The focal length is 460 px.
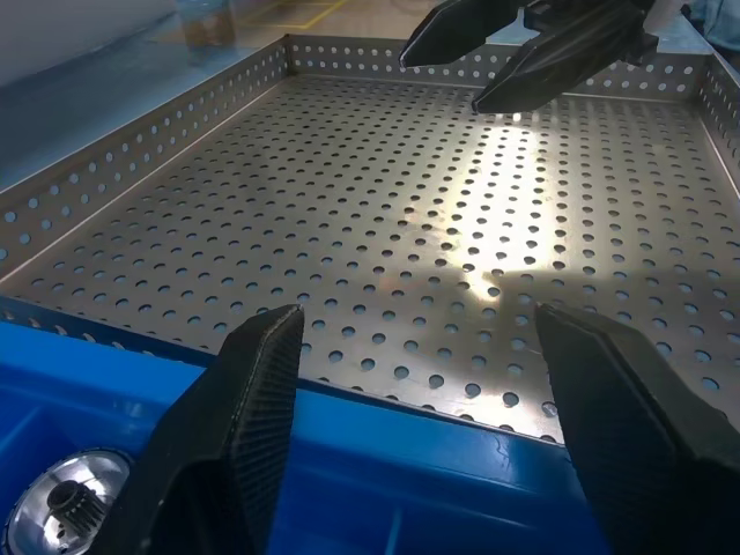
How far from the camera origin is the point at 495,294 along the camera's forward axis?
9.04 inches

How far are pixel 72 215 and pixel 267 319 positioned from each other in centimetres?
26.9

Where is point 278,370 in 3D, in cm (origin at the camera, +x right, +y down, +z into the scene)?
(-1.7, 1.7, 8.5)

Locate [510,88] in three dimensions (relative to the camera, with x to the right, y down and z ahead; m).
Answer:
(0.054, -0.075, 0.176)

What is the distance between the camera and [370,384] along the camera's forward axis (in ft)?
0.632

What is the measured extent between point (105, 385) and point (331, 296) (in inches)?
4.95

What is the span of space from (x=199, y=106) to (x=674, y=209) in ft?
1.173

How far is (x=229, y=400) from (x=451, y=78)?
447mm

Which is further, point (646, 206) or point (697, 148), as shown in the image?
point (697, 148)

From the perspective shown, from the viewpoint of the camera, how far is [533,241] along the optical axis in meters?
0.260

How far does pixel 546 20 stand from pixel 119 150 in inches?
10.96

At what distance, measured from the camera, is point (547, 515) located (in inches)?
3.67

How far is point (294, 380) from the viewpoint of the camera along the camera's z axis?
98mm

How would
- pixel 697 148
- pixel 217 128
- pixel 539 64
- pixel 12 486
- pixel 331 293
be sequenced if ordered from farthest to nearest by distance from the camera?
pixel 217 128
pixel 697 148
pixel 331 293
pixel 539 64
pixel 12 486

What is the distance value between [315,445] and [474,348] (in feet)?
0.392

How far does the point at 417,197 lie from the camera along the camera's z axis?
11.74 inches

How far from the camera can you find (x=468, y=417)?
18.1 centimetres

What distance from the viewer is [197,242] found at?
0.274 m

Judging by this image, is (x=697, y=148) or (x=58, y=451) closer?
(x=58, y=451)

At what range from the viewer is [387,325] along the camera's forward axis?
0.217m

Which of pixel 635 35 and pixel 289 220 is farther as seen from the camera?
pixel 289 220

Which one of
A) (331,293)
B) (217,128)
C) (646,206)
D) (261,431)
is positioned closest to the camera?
(261,431)

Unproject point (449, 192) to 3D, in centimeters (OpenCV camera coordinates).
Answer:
(5.1, -5.9, 30.0)
